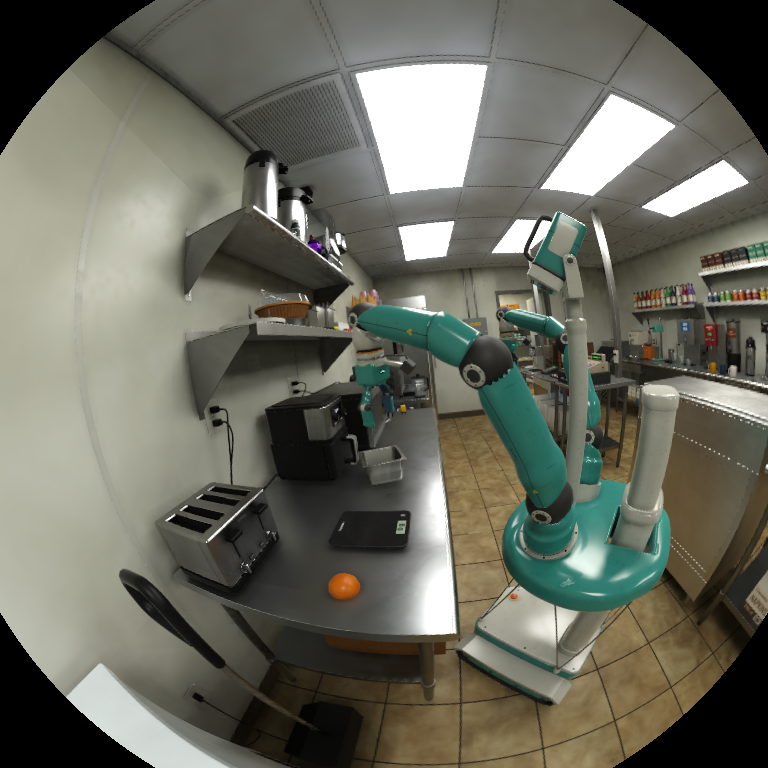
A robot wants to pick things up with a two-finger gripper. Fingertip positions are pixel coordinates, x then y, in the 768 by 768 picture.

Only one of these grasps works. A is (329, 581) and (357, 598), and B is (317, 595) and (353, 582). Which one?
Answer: A

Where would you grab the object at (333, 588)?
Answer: [[325, 591], [360, 578]]

